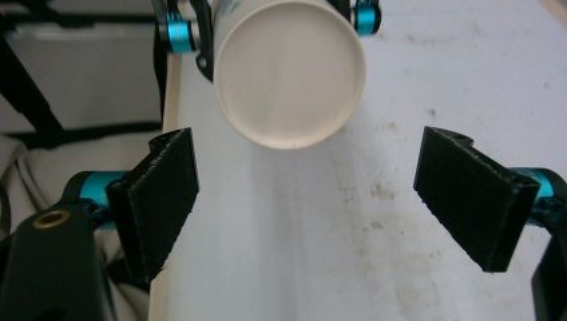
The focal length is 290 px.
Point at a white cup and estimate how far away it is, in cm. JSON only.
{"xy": [290, 76], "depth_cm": 11.5}
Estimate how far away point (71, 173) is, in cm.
38.7
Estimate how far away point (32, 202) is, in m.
0.357
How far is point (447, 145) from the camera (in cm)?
8.7
